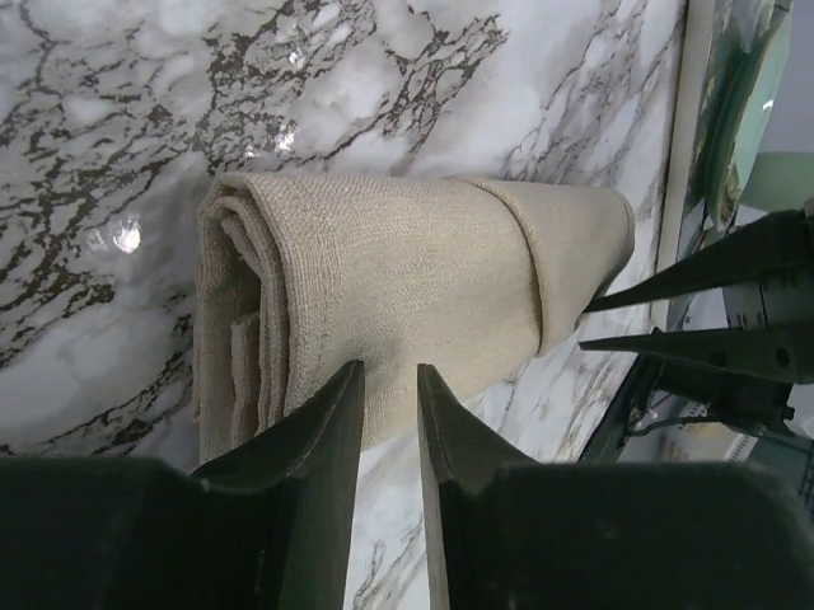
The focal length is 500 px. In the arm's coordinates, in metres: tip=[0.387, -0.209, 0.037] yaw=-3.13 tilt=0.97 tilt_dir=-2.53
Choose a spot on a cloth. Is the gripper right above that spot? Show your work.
Cloth: pixel (464, 276)
Where the gripper would land: (389, 373)
Gap right in the picture ≈ 0.025 m
Gap up in the picture ≈ 0.026 m
Picture right, in the arm's axes = (cos(yaw), sin(yaw)) = (cos(-3.13), sin(-3.13)) = (-1.000, -0.012)
Picture up, in the arm's axes = (-sin(yaw), cos(yaw)) = (0.012, -1.000)
Move = gap right * picture right + gap up * picture up = 0.025 * (-1.000, -0.012) + 0.026 * (0.012, -1.000) = (-0.025, -0.026) m
Target = tip + move = (0.387, -0.209) + (-0.025, -0.026) = (0.362, -0.235) m
Distance to move = sqrt((-0.025)^2 + (-0.026)^2) = 0.036 m
Lined up (within 0.02 m)? 0.036 >= 0.02, so no
